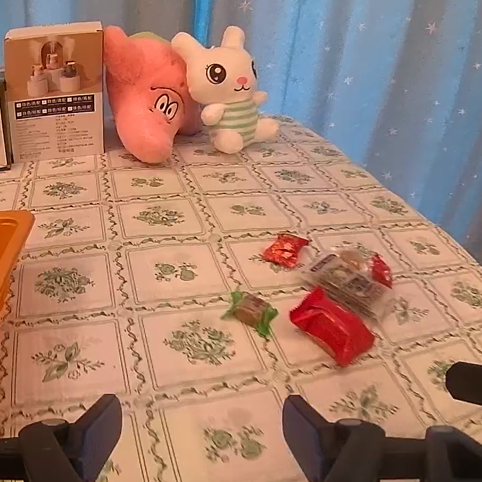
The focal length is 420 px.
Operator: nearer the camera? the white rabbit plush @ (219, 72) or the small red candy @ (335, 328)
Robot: The small red candy
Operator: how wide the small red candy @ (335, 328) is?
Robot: 3.4 cm
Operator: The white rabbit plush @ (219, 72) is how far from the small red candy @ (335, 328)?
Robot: 39.5 cm
